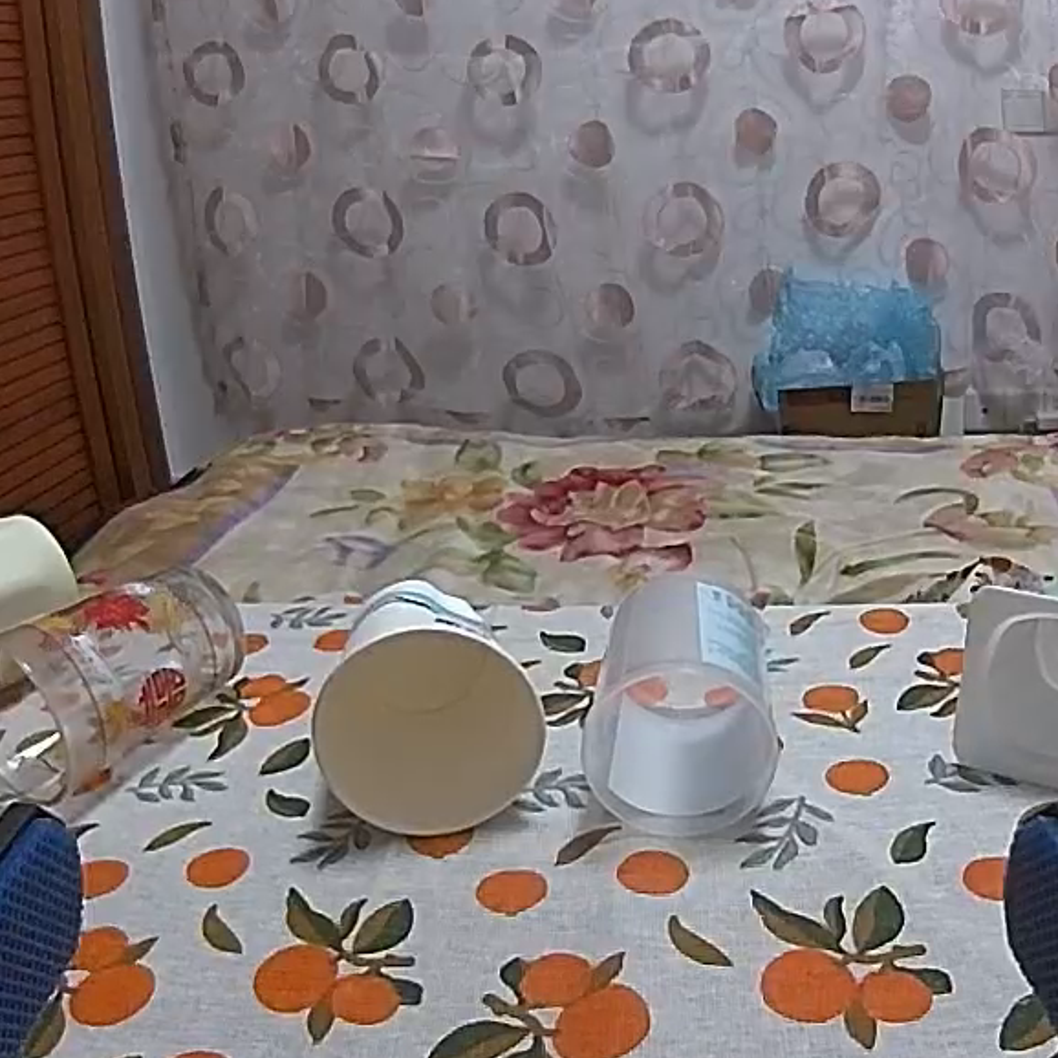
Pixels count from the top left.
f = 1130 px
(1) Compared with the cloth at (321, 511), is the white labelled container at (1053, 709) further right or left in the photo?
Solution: right
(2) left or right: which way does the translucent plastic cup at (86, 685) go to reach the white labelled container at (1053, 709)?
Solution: right
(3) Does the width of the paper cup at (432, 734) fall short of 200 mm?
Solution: Yes.
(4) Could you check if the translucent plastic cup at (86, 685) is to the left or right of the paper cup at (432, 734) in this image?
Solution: left
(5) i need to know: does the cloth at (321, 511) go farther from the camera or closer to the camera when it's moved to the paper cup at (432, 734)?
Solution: closer
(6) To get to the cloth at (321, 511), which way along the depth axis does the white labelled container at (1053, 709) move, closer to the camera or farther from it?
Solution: farther
